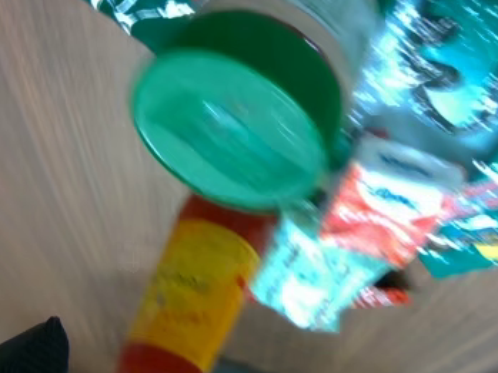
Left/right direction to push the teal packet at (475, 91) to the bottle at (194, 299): left.
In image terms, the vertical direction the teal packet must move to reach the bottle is down.
